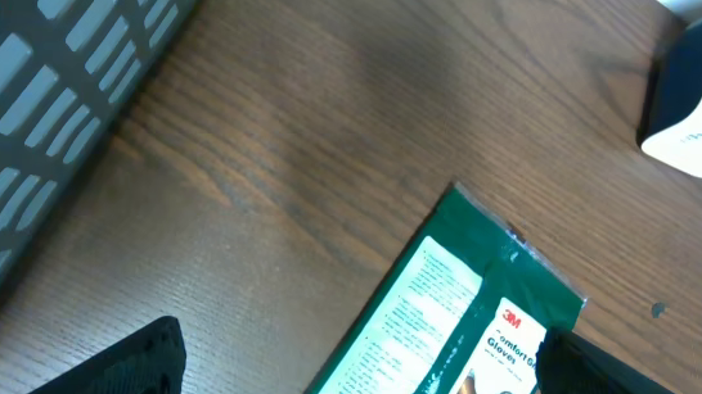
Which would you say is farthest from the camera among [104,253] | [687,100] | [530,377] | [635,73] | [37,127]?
[635,73]

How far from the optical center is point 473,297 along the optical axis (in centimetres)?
28.4

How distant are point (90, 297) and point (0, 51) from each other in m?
0.169

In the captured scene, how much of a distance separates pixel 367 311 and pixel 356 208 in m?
0.069

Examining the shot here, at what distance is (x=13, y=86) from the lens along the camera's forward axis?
0.428 ft

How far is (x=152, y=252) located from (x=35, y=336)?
0.074 meters

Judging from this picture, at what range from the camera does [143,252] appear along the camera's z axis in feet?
0.831

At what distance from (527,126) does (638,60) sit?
14.1cm

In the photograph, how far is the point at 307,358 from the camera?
0.873 feet

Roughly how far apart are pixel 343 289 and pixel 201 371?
9.9 cm

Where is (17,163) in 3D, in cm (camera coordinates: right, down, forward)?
(-12.4, -1.2, 15.8)

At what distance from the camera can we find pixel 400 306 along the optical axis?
0.892ft

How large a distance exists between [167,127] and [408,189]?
16.4cm

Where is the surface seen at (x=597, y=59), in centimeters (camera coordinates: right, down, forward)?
(21.4, -12.0, 35.5)

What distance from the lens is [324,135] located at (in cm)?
28.9

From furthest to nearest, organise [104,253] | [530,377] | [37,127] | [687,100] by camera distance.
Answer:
[687,100]
[530,377]
[104,253]
[37,127]

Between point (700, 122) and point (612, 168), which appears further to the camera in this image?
point (612, 168)

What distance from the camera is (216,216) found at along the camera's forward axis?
10.45 inches

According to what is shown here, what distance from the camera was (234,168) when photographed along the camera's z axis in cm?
27.2

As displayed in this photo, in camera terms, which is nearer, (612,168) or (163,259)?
(163,259)

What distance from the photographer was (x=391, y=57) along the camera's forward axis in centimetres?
30.9

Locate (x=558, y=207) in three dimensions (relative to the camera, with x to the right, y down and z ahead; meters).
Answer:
(0.165, 0.008, 0.325)

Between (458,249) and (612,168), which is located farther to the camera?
(612,168)
